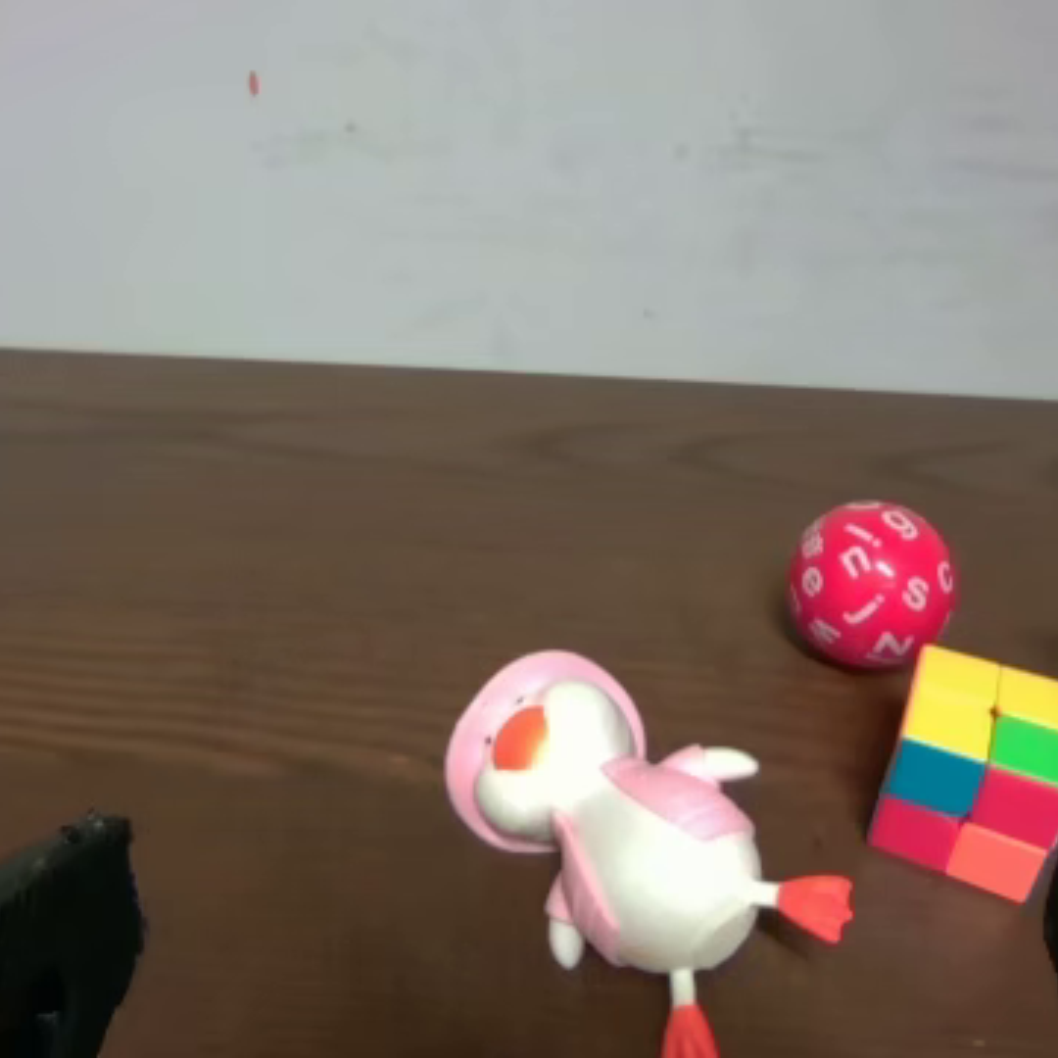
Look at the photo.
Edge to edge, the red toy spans 59 millimeters.
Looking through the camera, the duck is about 241 millimeters away.
